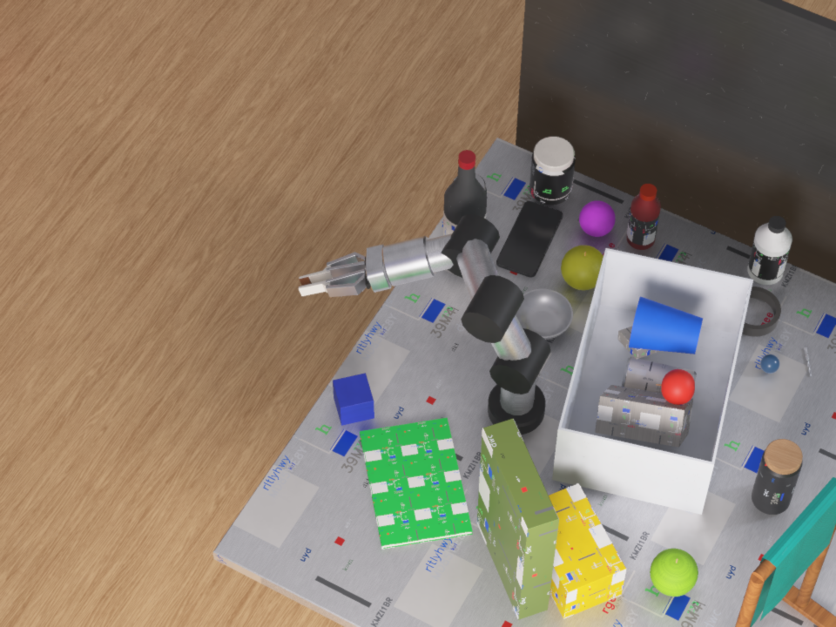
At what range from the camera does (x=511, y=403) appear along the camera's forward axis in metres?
3.49

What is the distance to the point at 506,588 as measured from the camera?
132.15 inches

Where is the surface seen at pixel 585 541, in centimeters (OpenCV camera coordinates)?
(27.3, 37.1, 331.1)

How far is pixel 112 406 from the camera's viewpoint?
433.0 centimetres

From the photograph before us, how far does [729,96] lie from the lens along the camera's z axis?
143.68 inches

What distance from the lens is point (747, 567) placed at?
339.4cm

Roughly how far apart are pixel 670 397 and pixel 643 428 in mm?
68

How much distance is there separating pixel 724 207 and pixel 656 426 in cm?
65.0

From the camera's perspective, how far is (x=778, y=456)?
131.36 inches

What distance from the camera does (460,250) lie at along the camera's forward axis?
11.356ft

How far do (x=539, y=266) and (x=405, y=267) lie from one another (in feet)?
1.11

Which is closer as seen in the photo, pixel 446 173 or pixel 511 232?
pixel 511 232

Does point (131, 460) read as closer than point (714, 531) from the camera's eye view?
No

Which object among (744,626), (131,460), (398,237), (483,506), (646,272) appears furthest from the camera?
(398,237)

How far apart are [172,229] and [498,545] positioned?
5.096ft

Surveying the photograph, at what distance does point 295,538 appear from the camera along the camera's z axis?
3.42 meters

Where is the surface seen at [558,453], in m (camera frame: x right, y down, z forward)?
(0.236, 0.234, 3.407)

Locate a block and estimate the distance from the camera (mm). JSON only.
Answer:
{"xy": [353, 399], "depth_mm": 3505}
